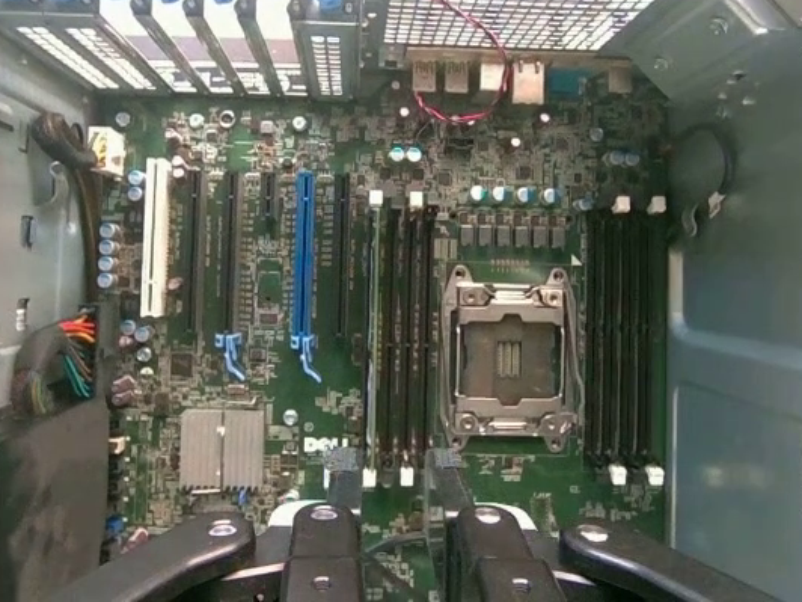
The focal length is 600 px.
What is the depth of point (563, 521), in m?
0.336
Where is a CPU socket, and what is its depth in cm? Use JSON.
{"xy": [507, 346], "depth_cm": 33.7}
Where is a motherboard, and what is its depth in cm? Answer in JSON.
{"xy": [386, 281], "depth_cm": 33.9}
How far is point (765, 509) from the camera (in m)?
0.260
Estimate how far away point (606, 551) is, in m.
0.094
